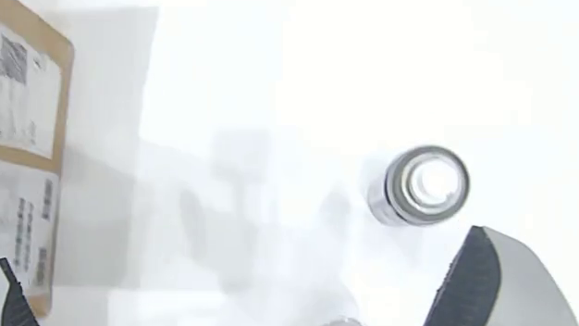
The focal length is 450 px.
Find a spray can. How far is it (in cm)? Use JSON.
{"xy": [425, 184], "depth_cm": 22.0}
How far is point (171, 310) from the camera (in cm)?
35.5
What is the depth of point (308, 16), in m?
0.344
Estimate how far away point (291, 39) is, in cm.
34.5
